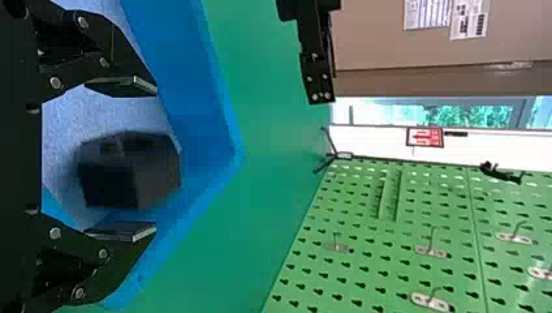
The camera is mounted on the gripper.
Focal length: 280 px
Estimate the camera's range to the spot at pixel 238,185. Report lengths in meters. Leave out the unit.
0.6
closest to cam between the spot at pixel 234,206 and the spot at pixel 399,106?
spot at pixel 234,206
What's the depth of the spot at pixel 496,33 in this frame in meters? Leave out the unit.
1.8
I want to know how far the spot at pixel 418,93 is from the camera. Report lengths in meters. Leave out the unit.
2.3
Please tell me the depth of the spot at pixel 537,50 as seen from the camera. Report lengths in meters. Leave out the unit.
1.7
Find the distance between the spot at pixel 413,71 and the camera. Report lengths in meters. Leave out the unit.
2.2
